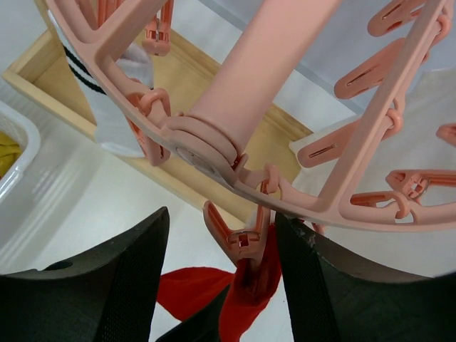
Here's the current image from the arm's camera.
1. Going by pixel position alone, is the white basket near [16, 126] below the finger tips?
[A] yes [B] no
[B]
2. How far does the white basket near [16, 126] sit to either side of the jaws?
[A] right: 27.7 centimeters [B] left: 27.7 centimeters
[B]
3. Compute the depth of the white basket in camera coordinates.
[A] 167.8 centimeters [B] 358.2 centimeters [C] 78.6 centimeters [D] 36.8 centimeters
[D]
